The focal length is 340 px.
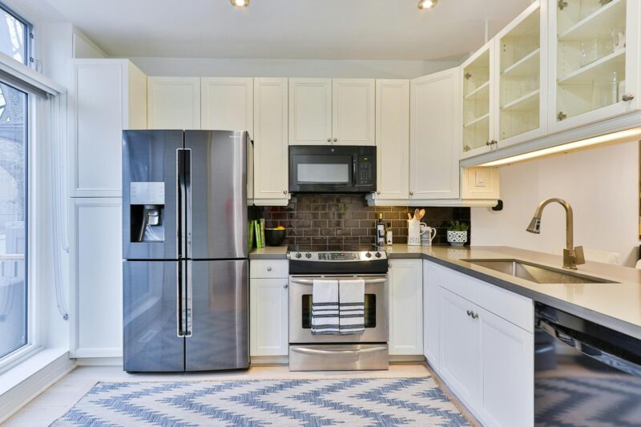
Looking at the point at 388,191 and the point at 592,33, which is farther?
the point at 388,191

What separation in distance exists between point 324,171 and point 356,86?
78 centimetres

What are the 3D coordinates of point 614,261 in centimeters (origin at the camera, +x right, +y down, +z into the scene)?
(230, 38, 263)

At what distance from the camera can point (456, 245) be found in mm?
3023

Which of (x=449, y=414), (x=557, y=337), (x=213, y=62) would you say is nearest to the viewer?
(x=557, y=337)

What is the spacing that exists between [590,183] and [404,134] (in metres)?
1.63

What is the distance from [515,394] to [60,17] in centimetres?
373

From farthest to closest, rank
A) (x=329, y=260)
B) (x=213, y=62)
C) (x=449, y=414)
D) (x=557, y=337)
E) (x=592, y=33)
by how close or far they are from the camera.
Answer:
1. (x=213, y=62)
2. (x=329, y=260)
3. (x=449, y=414)
4. (x=592, y=33)
5. (x=557, y=337)

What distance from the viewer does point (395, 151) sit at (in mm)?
2963

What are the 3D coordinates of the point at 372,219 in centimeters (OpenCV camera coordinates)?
(50, 5, 322)

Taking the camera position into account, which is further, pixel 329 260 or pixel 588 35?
pixel 329 260

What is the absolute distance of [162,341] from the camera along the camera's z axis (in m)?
2.46

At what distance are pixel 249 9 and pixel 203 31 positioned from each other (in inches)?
20.9

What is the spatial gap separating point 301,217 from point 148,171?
135 cm

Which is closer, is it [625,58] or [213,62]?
[625,58]

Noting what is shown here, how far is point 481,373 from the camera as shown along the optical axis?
5.95ft

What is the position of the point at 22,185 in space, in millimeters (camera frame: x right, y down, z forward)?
(-2173, -205, 2457)

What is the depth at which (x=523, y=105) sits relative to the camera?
206cm

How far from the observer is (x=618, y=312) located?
3.57 feet

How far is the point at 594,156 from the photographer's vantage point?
2.90 meters

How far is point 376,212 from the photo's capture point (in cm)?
322

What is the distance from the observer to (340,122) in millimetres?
2934

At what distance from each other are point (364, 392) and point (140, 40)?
3255mm
